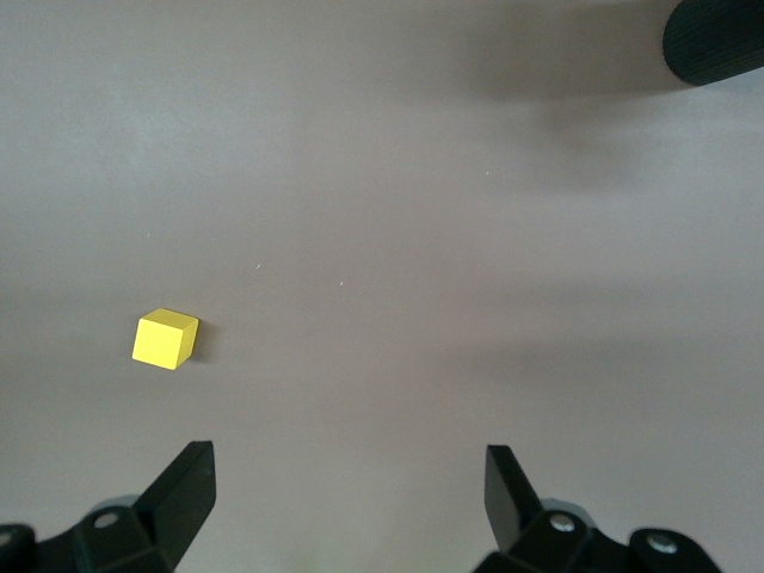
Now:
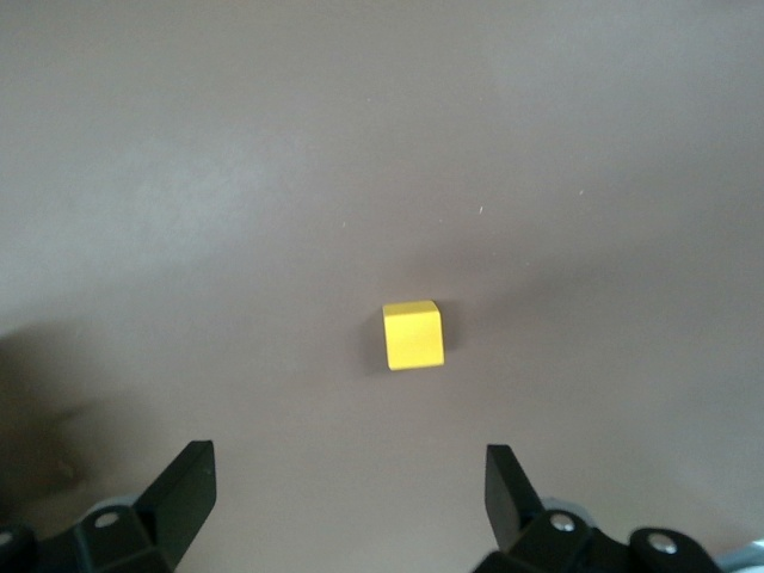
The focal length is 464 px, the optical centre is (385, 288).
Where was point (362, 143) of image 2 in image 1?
[180, 180]
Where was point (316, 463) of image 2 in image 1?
[68, 409]
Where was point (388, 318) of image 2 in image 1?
[143, 320]
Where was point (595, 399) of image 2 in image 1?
[304, 441]
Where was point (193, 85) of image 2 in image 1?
[60, 83]
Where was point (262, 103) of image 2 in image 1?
[111, 119]
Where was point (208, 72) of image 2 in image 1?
[75, 78]
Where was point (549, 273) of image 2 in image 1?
[296, 334]
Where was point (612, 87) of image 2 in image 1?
[387, 214]
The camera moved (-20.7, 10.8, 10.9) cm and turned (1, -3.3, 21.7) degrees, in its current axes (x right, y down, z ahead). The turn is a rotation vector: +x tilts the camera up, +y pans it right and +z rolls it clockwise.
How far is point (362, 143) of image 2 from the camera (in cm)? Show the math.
In image 1: (180, 180)
Lens distortion: small
With the camera's turn undone = (180, 180) rotated by (-1, 3.3, -21.7) degrees = (188, 267)
Shift in x = 188 − 362 = -174 px
Pixels from centre = 188 − 385 = -197 px
Depth = (focal length × move right − pixels from centre × move ahead) / shift = (464 × (-20.7) − (-197) × 10.9) / (-174) = (-9604.8 − (-2147.3)) / (-174) = -7457.5 / (-174) = 42.9 cm
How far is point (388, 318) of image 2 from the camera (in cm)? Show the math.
In image 1: (143, 320)
Lens distortion: small
With the camera's turn undone = (143, 320) rotated by (-1, 3.3, -21.7) degrees = (204, 407)
Shift in x = 204 − 388 = -184 px
Pixels from centre = 204 − 385 = -181 px
Depth = (focal length × move right − pixels from centre × move ahead) / shift = (464 × (-20.7) − (-181) × 10.9) / (-184) = (-9604.8 − (-1972.9)) / (-184) = -7631.9 / (-184) = 41.5 cm
